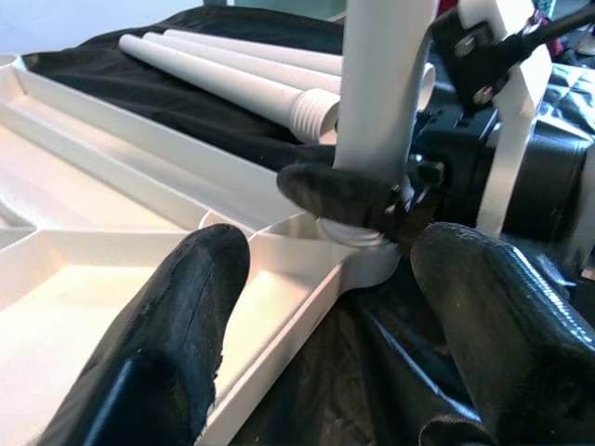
Work out how far pixel <34, 339> is from the camera's viewpoint. I need it in centimetres. Answer: 18 cm.
In the actual world, pixel <370, 153> is how far from pixel <164, 137> in centimetres? Answer: 19 cm.
What distance is pixel <164, 137> from the camera at in centimetres? Answer: 28 cm.
Distance of pixel <370, 153> from the lens in centimetres? Answer: 16 cm.
Under 9 cm from the camera, pixel <76, 237>? Answer: No.
